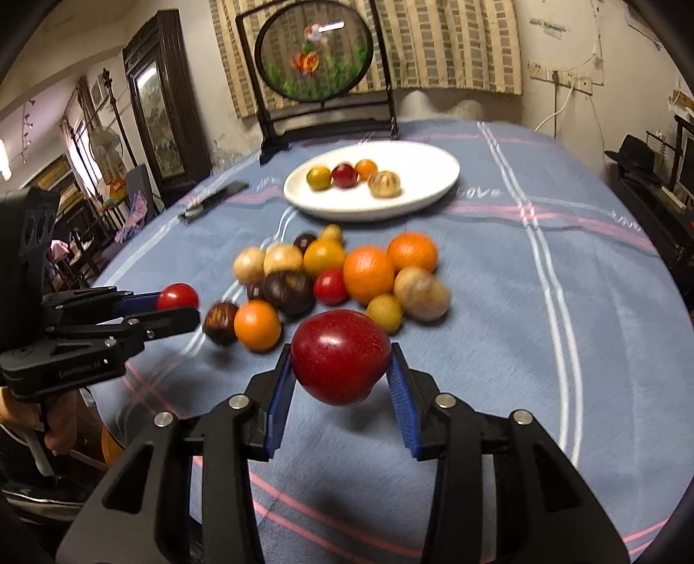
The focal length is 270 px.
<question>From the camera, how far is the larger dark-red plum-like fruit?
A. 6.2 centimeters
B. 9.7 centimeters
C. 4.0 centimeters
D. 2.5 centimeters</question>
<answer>B.</answer>
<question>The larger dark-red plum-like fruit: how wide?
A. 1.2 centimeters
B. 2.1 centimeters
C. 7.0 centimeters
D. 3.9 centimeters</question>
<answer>D.</answer>
